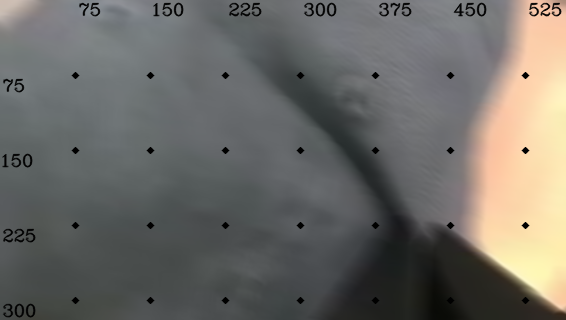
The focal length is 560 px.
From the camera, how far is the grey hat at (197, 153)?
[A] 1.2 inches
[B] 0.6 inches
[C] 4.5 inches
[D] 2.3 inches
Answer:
[C]
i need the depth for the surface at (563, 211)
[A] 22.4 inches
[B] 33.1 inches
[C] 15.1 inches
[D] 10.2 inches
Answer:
[D]
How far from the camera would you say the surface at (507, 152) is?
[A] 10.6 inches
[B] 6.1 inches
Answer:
[A]
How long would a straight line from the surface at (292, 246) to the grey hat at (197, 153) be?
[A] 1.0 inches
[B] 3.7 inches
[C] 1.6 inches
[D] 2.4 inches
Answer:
[A]
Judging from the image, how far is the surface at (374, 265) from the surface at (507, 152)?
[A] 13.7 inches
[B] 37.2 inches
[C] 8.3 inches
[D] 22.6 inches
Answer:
[C]
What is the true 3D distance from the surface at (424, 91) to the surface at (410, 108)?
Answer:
0.2 inches
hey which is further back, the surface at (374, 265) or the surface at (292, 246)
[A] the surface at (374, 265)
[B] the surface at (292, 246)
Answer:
[B]
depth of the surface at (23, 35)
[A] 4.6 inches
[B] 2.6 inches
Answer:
[A]
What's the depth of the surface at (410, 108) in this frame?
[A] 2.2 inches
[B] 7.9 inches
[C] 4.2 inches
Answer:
[C]
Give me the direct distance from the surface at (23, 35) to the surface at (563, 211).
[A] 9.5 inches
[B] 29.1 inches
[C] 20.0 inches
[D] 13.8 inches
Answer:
[A]
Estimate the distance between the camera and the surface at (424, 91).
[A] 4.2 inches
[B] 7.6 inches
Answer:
[A]
